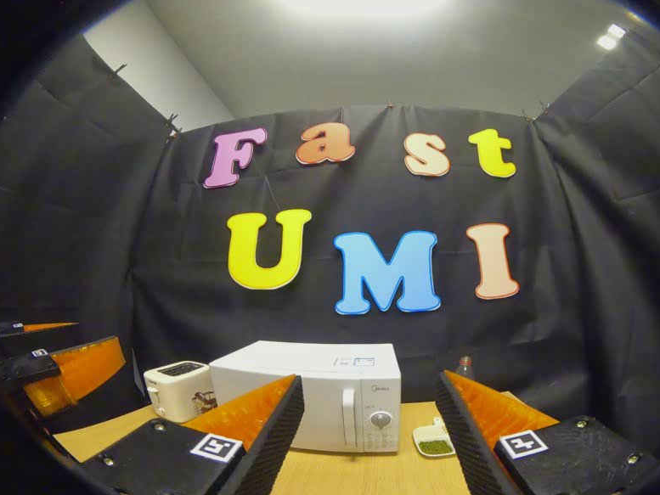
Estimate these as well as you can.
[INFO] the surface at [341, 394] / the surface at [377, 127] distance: 42 in.
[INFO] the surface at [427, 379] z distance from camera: 30 in.
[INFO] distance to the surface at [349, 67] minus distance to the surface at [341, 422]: 54 in.
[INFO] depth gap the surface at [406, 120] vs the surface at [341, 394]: 23 in.
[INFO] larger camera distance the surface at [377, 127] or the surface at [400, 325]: The surface at [377, 127].
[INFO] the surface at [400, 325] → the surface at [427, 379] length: 9 in.
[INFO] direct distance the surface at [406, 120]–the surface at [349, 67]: 54 in.
